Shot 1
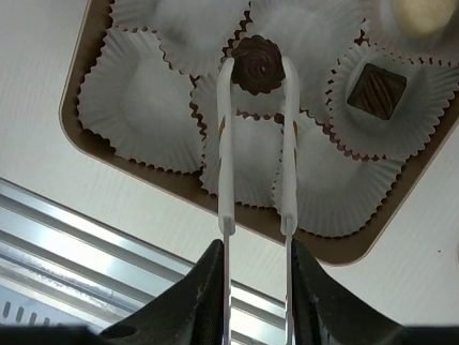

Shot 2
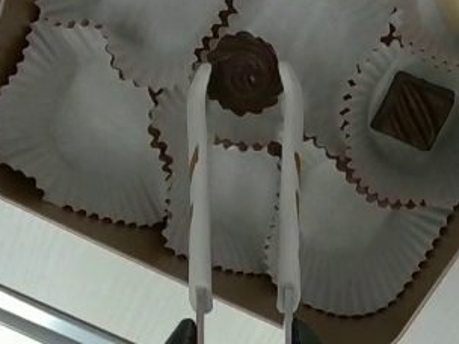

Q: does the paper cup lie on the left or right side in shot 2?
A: Left
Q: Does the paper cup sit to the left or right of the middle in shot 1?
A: Left
